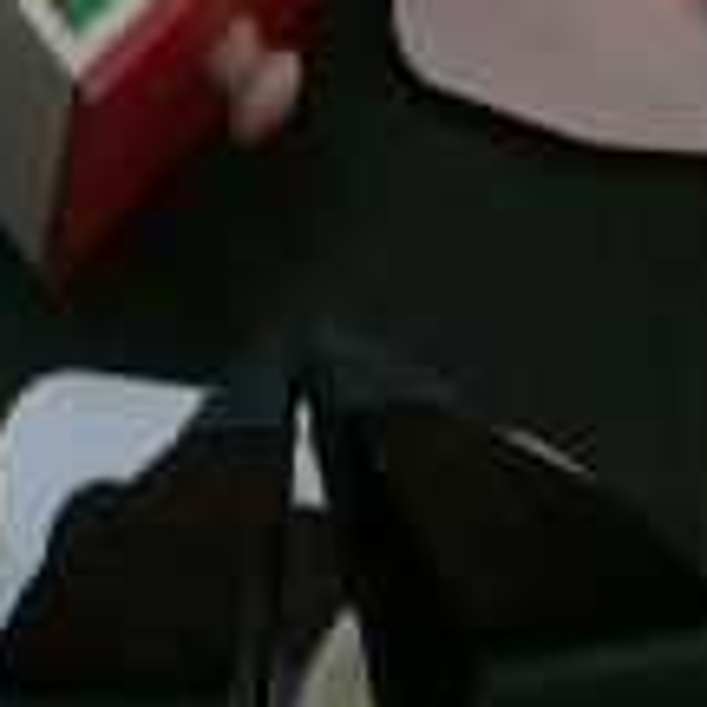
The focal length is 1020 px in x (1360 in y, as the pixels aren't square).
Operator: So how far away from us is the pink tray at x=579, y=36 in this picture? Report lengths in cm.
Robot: 38.8
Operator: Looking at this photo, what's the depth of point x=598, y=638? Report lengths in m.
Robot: 0.078
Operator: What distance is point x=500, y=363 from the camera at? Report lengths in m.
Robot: 0.336
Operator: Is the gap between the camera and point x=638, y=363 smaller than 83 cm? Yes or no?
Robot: Yes
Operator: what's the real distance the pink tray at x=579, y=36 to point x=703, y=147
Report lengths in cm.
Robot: 5.4
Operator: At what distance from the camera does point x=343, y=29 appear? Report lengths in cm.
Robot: 35.2
